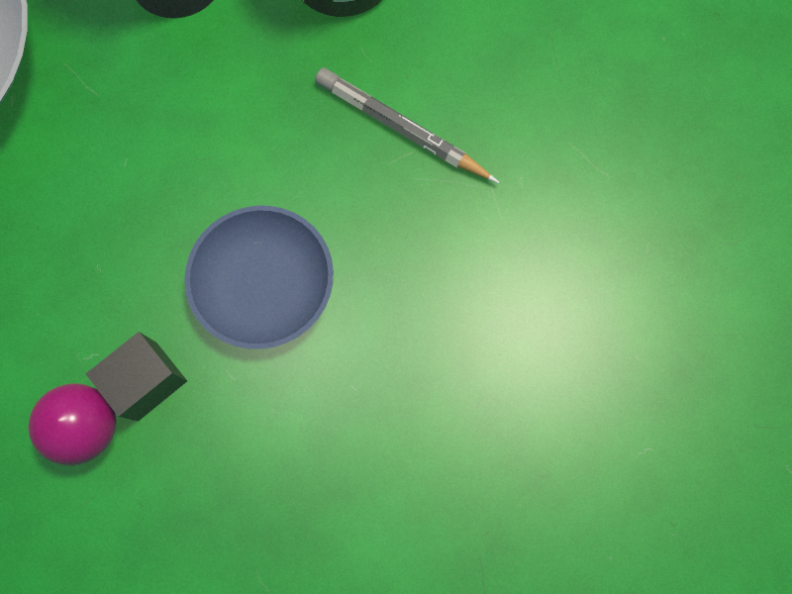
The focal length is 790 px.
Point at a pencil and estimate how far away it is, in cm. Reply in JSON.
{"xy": [399, 123], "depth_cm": 47.0}
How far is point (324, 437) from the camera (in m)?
0.437
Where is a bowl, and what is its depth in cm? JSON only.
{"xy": [258, 277], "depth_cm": 45.4}
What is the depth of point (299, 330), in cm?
43.2
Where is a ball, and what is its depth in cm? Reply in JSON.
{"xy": [71, 425], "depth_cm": 39.8}
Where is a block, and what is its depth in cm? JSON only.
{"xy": [136, 377], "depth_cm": 41.2}
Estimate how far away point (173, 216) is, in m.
0.467
